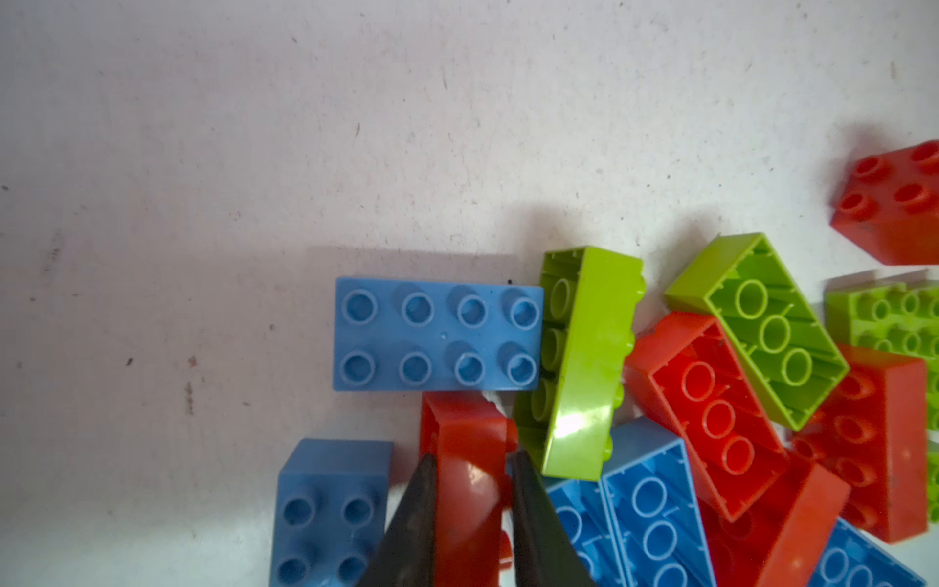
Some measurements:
Query: I want a half-size crop that includes the lime green lego near (735,284). Which half do I discard, right or left?
Result: Left.
Query: Sweeping upward from the bottom border of the picture, would the blue lego near (856,563) be reached after the blue brick near (422,335)?
Result: No.
Query: If the gripper must move toward the lime green lego near (735,284), should it shift right or left in this view?
Result: Right.
Query: As the camera sees it, on which side, left or right, is the blue brick near (422,335) free to be touched without a sideways swipe also catching the blue lego near (856,563)?
Result: Left.
Query: If I poke the blue lego near (856,563) on its left side, will it slide toward the centre of the photo?
Result: No.
